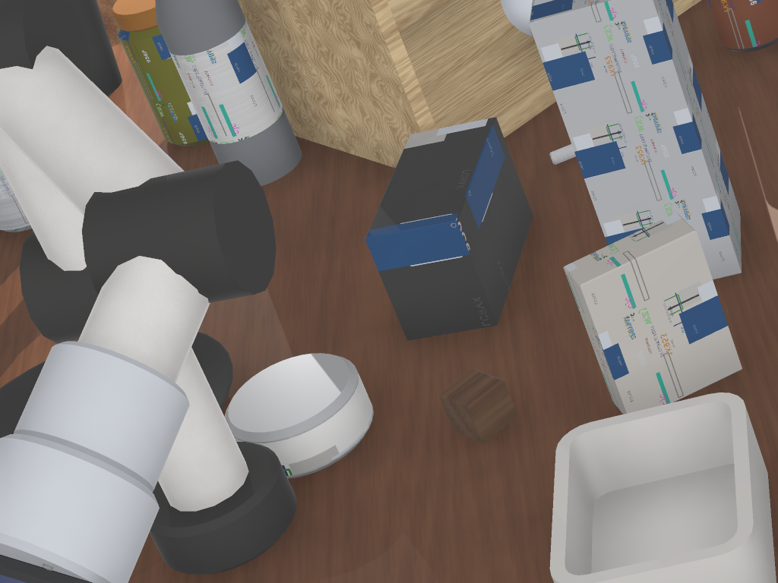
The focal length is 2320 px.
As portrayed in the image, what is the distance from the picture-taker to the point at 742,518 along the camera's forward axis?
1.109m

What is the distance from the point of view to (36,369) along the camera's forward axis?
154.5cm

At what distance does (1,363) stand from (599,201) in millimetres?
477

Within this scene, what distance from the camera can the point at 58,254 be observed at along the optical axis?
3.998ft

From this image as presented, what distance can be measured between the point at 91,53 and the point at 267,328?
0.500 metres

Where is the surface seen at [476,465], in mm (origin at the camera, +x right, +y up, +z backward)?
(49, -98, -1305)

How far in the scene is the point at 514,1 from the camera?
5.526 ft

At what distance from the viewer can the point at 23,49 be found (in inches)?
44.91

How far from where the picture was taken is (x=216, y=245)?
1.061m

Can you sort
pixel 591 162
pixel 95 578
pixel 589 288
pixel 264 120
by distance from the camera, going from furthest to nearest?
pixel 264 120, pixel 591 162, pixel 589 288, pixel 95 578

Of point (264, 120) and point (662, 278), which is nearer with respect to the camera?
point (662, 278)

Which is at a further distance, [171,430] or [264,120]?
[264,120]

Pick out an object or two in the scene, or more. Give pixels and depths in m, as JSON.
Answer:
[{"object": "tray", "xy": [663, 498], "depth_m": 1.214}, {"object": "box", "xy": [653, 316], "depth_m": 1.262}]

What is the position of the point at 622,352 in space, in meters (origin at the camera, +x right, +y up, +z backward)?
(0.128, -0.033, -1.266)

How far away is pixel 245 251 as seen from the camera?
42.70 inches

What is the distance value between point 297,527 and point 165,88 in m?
0.559

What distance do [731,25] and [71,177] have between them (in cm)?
63.9

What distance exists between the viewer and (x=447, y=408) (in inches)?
52.35
